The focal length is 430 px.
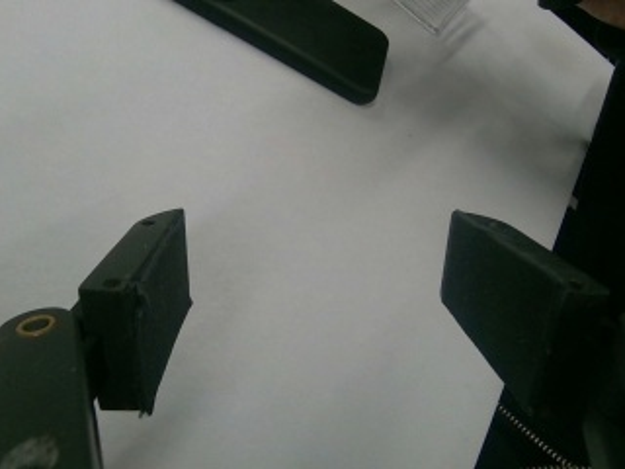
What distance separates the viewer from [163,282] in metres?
0.081

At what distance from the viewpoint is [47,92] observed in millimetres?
171

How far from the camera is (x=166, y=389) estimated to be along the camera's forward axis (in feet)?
0.464

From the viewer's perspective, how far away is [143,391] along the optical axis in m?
0.071

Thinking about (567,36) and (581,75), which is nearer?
(581,75)

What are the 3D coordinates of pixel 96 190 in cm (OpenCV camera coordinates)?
(-8.6, -1.8, 16.1)

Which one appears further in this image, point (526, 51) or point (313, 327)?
point (526, 51)

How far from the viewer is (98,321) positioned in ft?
0.218

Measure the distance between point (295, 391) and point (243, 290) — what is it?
44 millimetres

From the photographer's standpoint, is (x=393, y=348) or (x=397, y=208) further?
(x=397, y=208)

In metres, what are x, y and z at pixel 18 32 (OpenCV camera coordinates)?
(-0.132, -0.091, 0.178)

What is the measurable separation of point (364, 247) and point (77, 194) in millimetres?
131

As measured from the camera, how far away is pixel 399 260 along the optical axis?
0.717ft

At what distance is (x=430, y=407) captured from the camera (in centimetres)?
18.7

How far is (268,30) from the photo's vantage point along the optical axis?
24.3 cm

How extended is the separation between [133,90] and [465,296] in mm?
170

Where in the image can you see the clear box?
(434, 10)

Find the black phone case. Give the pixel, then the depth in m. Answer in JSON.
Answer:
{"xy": [288, 34], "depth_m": 0.249}

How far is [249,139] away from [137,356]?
6.18 inches
